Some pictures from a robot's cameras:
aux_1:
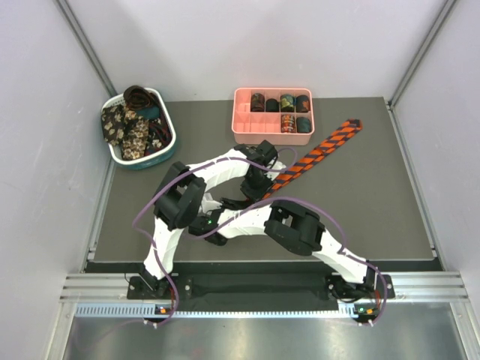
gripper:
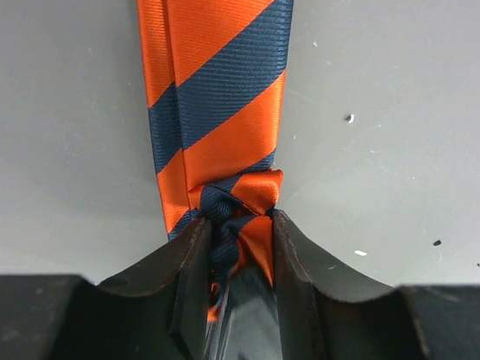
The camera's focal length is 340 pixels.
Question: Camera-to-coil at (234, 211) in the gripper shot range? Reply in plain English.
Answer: It's 0.136 meters away.

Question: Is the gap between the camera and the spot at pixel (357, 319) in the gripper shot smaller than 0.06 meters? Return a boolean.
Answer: true

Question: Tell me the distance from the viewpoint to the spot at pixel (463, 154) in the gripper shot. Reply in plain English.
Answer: The depth is 0.149 meters.

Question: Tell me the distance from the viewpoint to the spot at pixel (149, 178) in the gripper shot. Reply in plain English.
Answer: 0.136 meters, roughly.

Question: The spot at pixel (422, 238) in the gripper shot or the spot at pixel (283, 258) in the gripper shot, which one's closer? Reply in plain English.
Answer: The spot at pixel (283, 258) in the gripper shot is the nearer one.

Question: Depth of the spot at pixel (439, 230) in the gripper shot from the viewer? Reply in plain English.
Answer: Somewhere near 0.183 meters.

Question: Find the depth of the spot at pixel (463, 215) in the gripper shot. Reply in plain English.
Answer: The spot at pixel (463, 215) in the gripper shot sits about 0.177 meters away.

